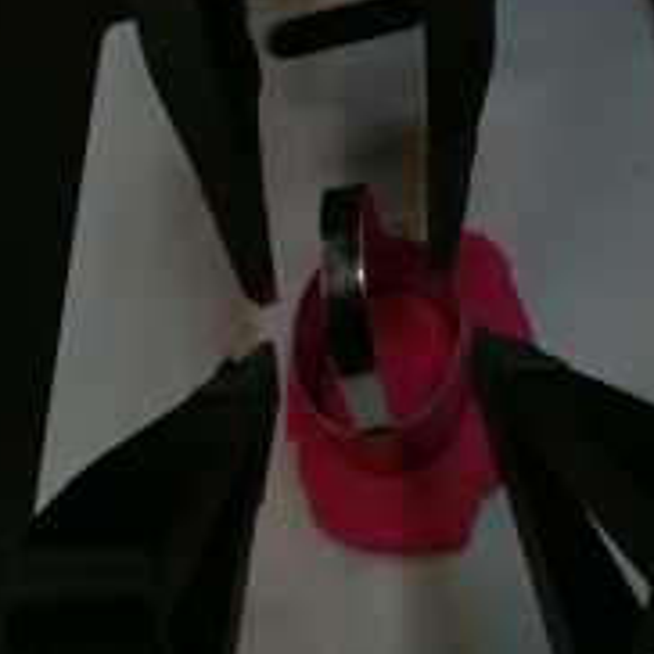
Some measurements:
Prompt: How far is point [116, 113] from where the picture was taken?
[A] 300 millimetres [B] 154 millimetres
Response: A

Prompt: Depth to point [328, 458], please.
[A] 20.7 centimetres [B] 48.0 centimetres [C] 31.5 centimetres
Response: A

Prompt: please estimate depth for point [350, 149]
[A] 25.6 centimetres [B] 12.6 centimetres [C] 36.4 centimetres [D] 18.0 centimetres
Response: A

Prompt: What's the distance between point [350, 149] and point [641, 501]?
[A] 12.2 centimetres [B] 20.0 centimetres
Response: B

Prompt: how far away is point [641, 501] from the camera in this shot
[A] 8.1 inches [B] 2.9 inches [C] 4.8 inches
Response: B

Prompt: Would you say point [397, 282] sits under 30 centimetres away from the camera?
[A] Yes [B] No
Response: A

